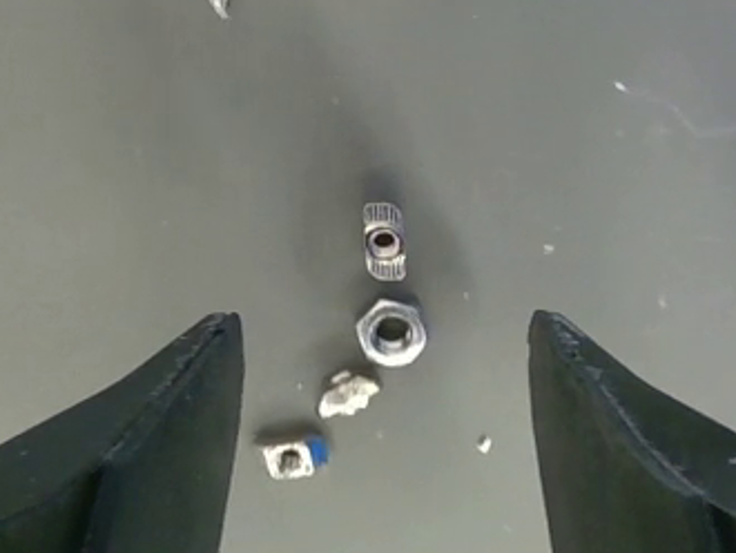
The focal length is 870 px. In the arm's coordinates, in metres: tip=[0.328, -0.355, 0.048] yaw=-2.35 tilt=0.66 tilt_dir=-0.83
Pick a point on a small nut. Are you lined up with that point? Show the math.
Small nut: at (393, 326)
Where the gripper would land if lowered vertically: (379, 290)
Error right in the picture ≈ 0.003 m
Error up in the picture ≈ -0.009 m
Picture right, in the arm's axes = (cos(yaw), sin(yaw)) = (cos(-2.35), sin(-2.35)) = (-0.703, -0.711)
Picture up, in the arm's axes = (-sin(yaw), cos(yaw)) = (0.711, -0.703)
Move = error right · picture right + error up · picture up = 0.003 · (-0.703, -0.711) + (-0.009) · (0.711, -0.703) = (-0.009, 0.004) m
New position = tip + move = (0.328, -0.355) + (-0.009, 0.004) = (0.319, -0.351) m
Length of the move = √((-0.009)² + 0.004²) = 0.010 m
Lined up (within 0.02 m)? 0.010 < 0.02, so yes
